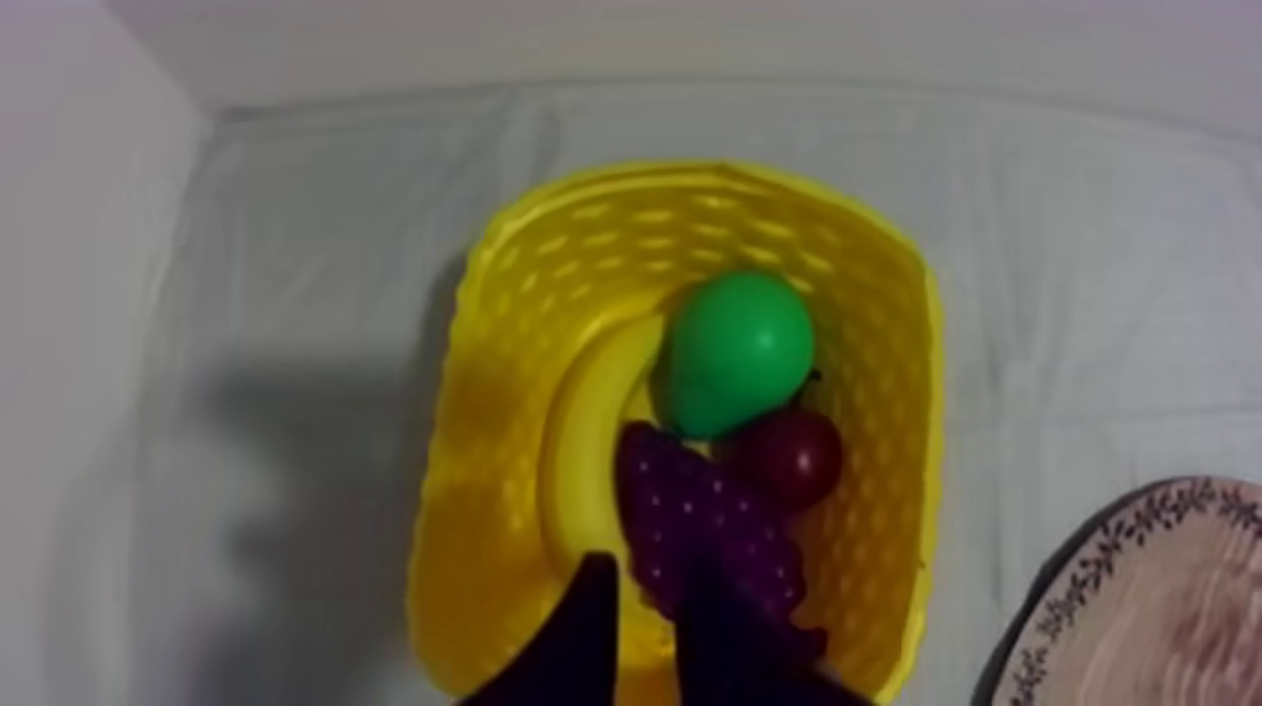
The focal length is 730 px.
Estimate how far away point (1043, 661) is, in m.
0.321
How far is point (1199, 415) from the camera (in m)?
0.356
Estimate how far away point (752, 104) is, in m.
0.419
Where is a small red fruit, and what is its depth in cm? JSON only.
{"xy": [789, 457], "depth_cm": 31.2}
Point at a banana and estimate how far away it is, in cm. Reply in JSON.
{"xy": [592, 432], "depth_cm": 33.1}
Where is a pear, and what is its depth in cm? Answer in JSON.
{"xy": [738, 352], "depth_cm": 31.1}
